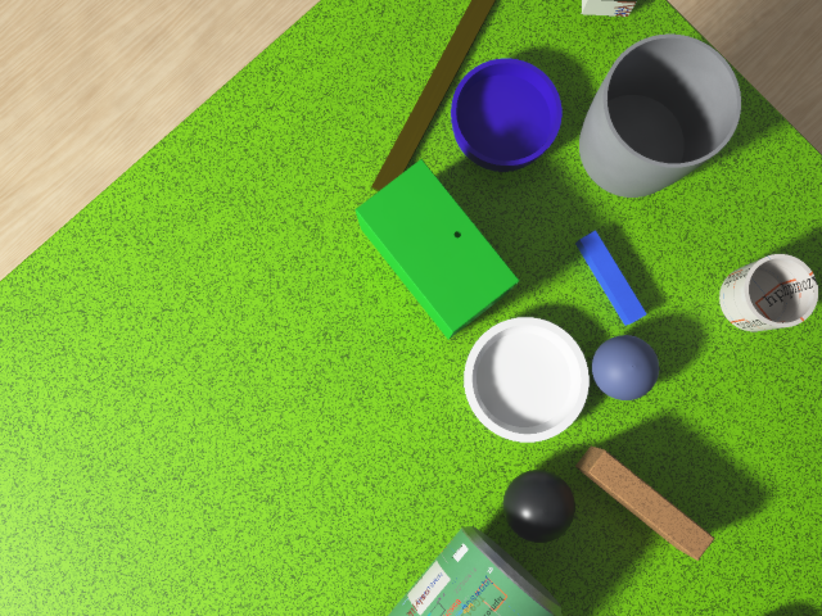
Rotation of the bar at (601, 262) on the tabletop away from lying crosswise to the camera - 60°
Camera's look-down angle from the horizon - 84°
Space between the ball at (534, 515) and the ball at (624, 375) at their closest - 0.06 m
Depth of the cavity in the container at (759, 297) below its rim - 0.04 m
